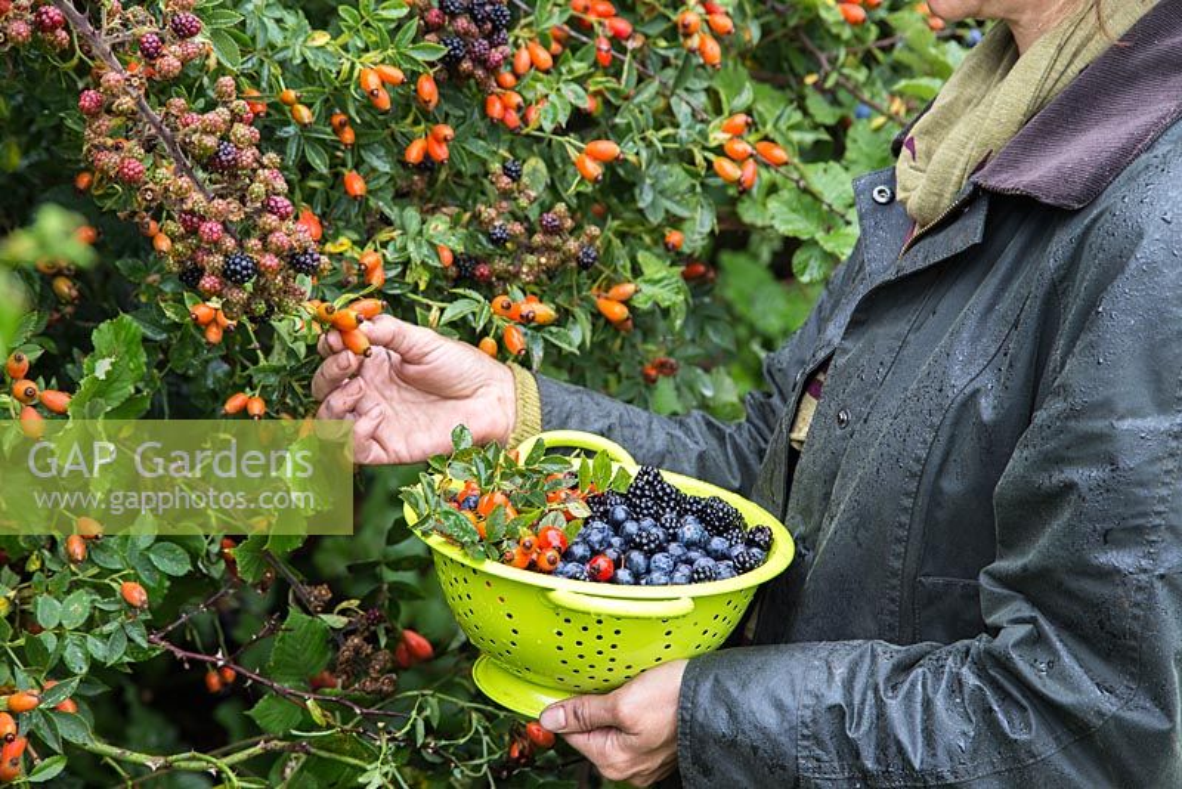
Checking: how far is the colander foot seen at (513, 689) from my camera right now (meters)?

1.309 m

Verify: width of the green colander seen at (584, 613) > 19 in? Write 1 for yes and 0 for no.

0

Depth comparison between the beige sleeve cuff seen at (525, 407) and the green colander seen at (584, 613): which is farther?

the beige sleeve cuff

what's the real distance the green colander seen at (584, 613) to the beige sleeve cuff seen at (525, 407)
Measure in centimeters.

30.7 cm

